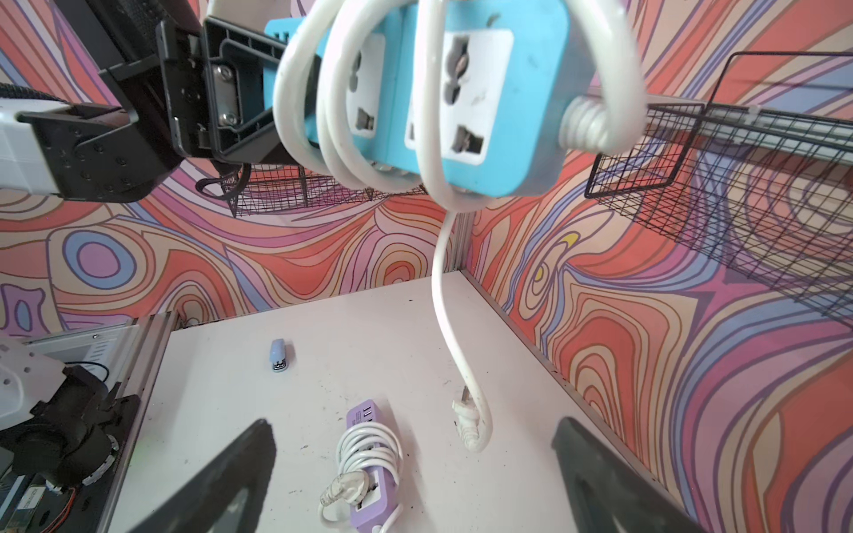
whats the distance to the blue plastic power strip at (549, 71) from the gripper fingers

That's about 104 mm.

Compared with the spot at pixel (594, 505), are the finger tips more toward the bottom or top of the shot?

The finger tips are nearer the top of the shot than the spot at pixel (594, 505).

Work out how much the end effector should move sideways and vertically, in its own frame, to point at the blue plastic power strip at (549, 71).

Shift 34 mm right and 95 mm up.

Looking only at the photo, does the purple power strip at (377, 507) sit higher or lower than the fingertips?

The purple power strip at (377, 507) is lower in the photo.

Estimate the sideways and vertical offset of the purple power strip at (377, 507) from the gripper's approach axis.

Shift 41 mm left and 298 mm down.

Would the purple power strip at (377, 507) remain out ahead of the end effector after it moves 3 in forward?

yes

